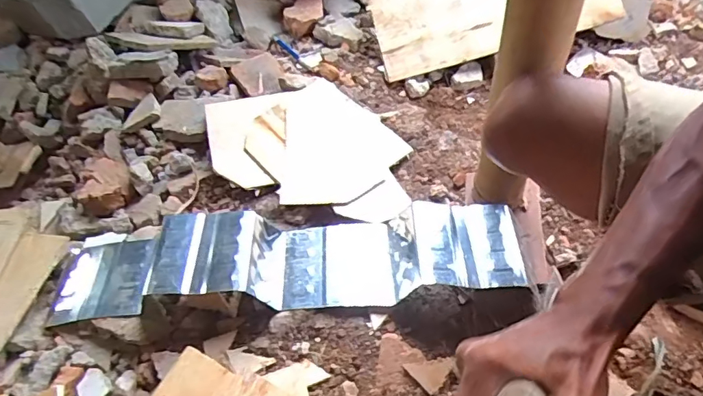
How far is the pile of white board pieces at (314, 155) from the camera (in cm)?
80.2
